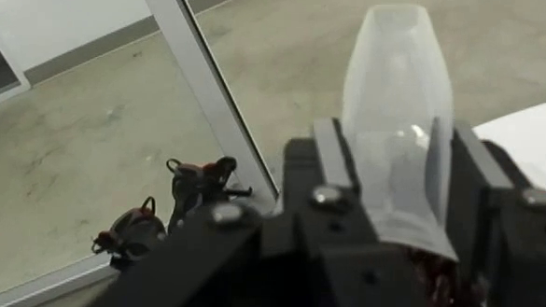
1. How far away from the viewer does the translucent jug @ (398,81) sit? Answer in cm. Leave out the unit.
17.2
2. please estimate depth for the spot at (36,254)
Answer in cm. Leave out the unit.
214.6
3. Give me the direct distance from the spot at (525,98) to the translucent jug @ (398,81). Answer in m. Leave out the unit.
1.892
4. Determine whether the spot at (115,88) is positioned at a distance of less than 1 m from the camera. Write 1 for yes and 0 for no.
0
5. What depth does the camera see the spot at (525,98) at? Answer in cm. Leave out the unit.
193.3
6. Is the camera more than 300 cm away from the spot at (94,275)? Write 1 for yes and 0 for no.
0
